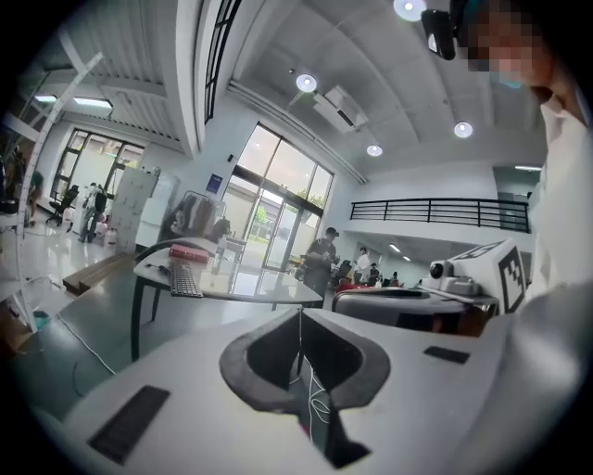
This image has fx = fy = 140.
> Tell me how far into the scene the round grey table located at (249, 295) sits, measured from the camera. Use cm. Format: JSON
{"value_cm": 67.5}
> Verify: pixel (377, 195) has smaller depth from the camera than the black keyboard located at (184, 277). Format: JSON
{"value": false}
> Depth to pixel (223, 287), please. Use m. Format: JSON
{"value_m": 0.652}
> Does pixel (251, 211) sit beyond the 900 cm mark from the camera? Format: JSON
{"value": false}
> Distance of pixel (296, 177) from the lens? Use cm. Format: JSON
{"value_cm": 470.2}
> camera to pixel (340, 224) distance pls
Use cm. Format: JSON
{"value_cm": 549.3}
